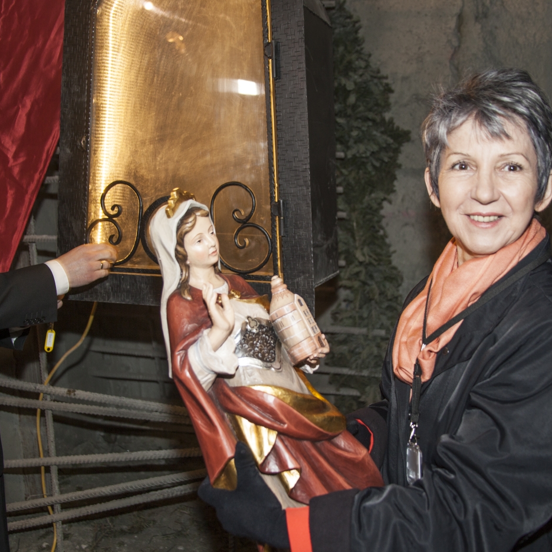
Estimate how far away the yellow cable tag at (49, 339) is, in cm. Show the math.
Endpoints: (52, 323), (47, 352)
Real span ≈ 11.7 cm
Span in the image = √((52 − 47)² + (352 − 323)²) = 29 px
Focal length ≈ 580 px
Depth = focal length × real span ÷ span in the image = 580 × 11.7 ÷ 29 = 234.0 cm
